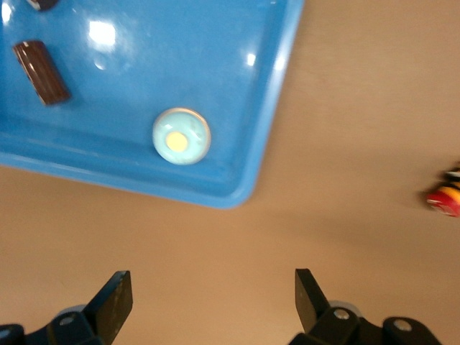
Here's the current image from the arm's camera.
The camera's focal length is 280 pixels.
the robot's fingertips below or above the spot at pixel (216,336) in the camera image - above
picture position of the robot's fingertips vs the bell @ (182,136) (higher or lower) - lower
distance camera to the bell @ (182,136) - 289 millimetres
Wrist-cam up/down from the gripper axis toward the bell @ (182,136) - up
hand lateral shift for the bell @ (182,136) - 39 millimetres to the left
